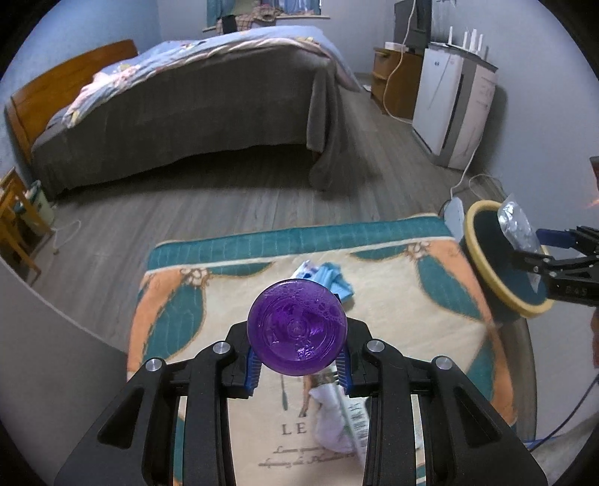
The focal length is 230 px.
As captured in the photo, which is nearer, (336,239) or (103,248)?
(336,239)

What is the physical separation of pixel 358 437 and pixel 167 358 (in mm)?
230

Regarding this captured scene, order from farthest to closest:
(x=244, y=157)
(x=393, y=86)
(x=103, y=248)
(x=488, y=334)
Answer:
1. (x=393, y=86)
2. (x=244, y=157)
3. (x=103, y=248)
4. (x=488, y=334)

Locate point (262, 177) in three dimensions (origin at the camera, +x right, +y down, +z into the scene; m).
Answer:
(-0.137, -0.255, 0.812)

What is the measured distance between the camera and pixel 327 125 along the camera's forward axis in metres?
0.623

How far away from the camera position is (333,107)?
585 mm

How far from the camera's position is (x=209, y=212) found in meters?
0.703

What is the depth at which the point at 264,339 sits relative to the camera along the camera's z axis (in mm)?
74

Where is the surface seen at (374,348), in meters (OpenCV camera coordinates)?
(0.027, 0.036, 0.074)

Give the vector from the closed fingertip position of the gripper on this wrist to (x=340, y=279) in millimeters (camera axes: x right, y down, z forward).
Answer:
(46, 3, 133)

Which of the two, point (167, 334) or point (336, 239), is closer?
point (167, 334)

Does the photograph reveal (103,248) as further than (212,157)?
No

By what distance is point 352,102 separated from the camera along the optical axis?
4.751 feet

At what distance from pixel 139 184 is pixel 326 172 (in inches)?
32.78

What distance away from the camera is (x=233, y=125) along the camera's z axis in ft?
2.127

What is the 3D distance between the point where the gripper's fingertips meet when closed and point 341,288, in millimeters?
141

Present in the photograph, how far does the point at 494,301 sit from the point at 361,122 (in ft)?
4.010

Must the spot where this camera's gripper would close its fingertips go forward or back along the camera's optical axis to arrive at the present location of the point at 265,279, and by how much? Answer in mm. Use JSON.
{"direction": "forward", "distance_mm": 161}

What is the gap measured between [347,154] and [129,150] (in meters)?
0.938

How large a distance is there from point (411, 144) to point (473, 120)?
383 millimetres

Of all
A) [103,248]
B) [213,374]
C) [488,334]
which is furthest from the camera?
[103,248]

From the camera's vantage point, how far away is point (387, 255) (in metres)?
0.305

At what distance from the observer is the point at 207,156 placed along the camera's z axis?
3.082 feet

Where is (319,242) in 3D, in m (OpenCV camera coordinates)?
(0.027, -0.006, 0.318)

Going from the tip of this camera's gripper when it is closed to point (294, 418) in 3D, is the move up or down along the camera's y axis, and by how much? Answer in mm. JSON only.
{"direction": "down", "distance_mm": 143}

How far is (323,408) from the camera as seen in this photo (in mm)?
191

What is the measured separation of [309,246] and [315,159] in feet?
1.642
